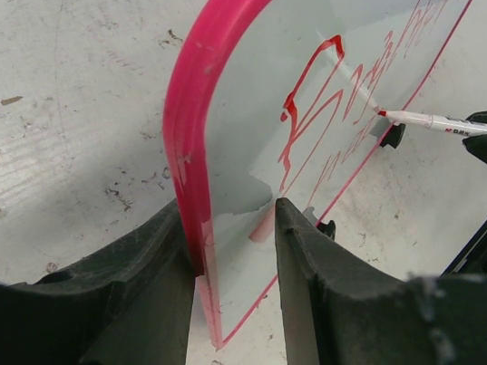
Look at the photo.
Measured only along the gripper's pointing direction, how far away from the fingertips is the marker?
Around 0.088 m to go.

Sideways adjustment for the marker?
For the marker: 0.139 m to the right.

